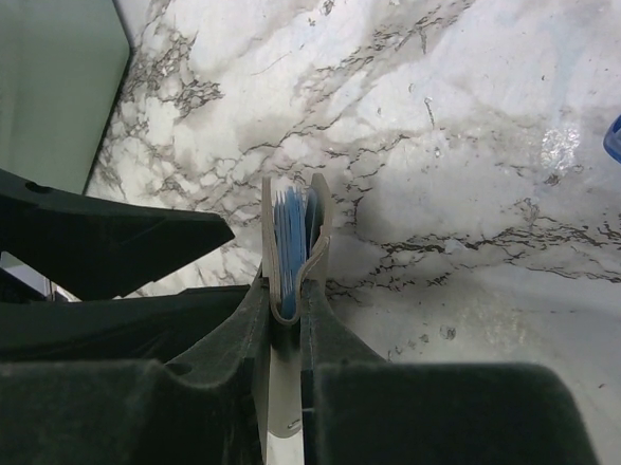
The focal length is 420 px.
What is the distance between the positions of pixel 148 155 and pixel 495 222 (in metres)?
0.315

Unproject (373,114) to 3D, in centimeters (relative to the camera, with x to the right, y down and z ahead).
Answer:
(3.0, -5.5, 19.4)

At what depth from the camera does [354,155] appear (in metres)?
0.205

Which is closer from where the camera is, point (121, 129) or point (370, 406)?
point (370, 406)

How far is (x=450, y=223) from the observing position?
172mm

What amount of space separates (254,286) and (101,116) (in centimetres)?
37.4

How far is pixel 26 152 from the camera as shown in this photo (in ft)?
1.302

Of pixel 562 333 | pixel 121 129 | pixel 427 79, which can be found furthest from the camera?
pixel 121 129

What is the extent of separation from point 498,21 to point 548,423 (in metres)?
0.159

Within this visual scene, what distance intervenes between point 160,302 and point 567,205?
14.3 centimetres

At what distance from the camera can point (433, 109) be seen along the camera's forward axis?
17.2 centimetres

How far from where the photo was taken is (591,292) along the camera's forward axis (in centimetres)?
13.7

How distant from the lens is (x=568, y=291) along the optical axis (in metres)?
0.142

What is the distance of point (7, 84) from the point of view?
12.68 inches

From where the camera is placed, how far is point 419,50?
0.174 meters

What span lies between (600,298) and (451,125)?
3.24 inches

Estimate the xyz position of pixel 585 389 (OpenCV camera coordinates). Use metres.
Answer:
(0.095, 0.054, 0.141)

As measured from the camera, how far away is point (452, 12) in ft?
0.534

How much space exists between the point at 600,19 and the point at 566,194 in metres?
0.055

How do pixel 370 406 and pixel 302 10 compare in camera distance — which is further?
pixel 302 10

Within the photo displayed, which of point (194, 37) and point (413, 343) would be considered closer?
point (413, 343)

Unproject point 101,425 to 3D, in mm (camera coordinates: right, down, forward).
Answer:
(-16, 15, 31)

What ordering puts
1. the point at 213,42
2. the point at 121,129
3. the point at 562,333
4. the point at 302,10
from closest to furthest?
the point at 562,333
the point at 302,10
the point at 213,42
the point at 121,129
